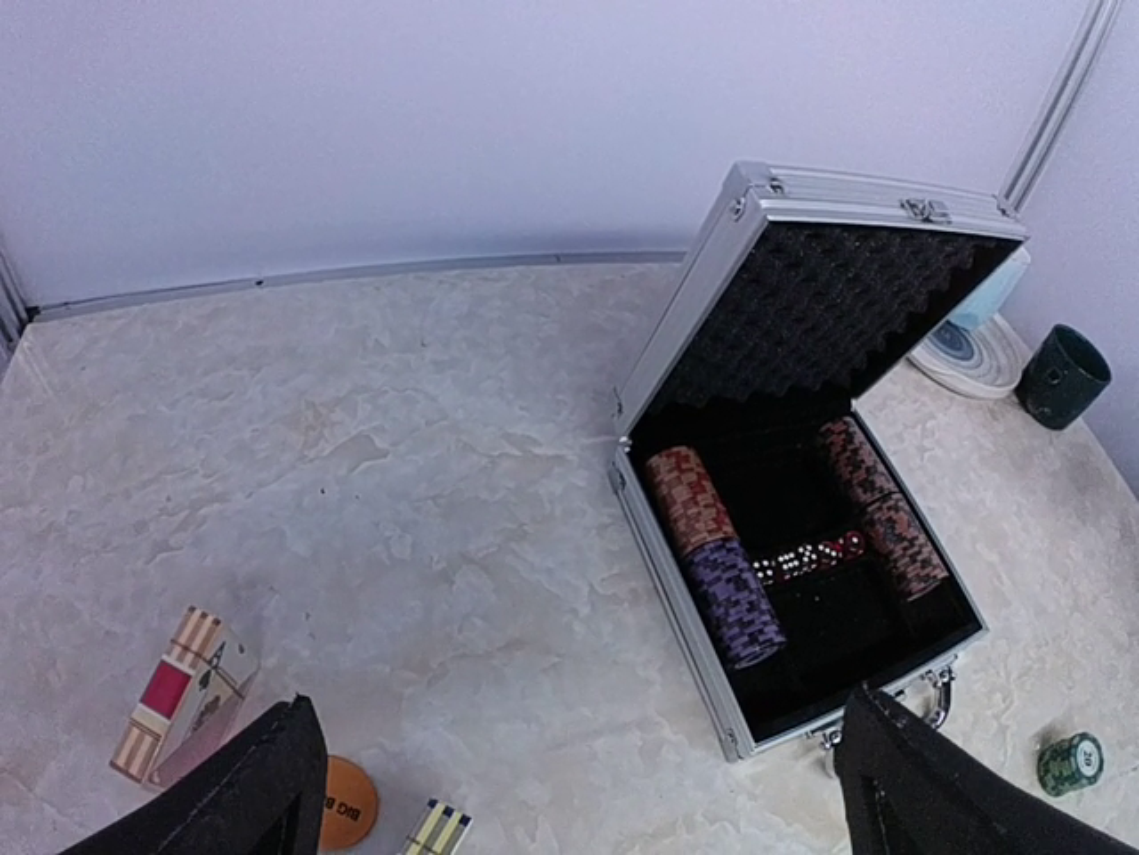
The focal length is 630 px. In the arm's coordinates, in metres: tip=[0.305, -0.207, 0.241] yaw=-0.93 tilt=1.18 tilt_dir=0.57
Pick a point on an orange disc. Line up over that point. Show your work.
Orange disc: at (349, 791)
Spot straight below the gripper: (499, 837)
Gap right in the image ≈ -0.077 m
Gap up in the image ≈ 0.017 m
Image right, in the arm's axes = (cos(yaw), sin(yaw)) = (cos(-0.93), sin(-0.93)) = (0.598, -0.802)
Image up, in the arm's axes = (-sin(yaw), cos(yaw)) = (0.802, 0.598)
Move = gap right × image right + gap up × image up = -0.077 × (0.598, -0.802) + 0.017 × (0.802, 0.598) = (-0.032, 0.072) m
New position = tip + move = (0.305, -0.207) + (-0.032, 0.072) = (0.273, -0.135) m
Length of the move = √((-0.032)² + 0.072²) = 0.079 m
Already lined up (within 0.02 m)? 0.079 ≥ 0.02, so no
